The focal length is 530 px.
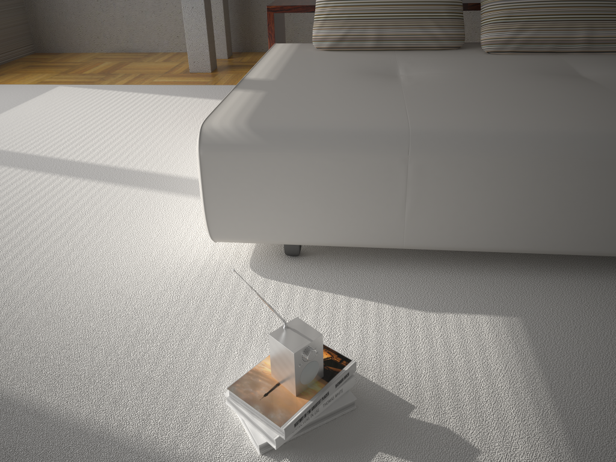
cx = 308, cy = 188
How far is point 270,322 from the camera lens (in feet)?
5.33

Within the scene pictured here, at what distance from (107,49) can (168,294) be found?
15.4ft

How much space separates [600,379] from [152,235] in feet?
5.24

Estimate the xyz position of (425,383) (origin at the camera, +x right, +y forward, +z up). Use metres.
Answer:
(0.30, 1.39, -0.51)

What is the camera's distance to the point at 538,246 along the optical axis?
5.67 ft

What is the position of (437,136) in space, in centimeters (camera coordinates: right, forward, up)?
(40, 164, 16)

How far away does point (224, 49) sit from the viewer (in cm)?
523

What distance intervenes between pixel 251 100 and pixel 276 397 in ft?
3.62

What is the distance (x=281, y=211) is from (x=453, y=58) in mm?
1309

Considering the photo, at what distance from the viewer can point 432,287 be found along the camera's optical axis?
69.3 inches

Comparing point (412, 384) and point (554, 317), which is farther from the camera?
point (554, 317)

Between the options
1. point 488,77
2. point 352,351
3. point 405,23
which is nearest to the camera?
point 352,351

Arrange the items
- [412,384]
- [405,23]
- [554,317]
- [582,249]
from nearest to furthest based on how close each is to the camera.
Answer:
1. [412,384]
2. [554,317]
3. [582,249]
4. [405,23]

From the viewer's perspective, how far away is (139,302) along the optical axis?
173 cm

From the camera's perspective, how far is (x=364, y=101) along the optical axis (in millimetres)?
1917

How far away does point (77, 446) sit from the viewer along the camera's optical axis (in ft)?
4.06

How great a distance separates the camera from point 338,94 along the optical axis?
201cm

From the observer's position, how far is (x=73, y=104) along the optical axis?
389cm

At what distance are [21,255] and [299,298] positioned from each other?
3.60ft

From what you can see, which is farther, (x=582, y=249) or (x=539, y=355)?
(x=582, y=249)

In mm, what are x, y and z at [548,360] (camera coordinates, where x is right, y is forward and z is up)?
(655, 1448, -469)

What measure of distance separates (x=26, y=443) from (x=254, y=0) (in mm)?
4794

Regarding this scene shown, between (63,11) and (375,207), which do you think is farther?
(63,11)
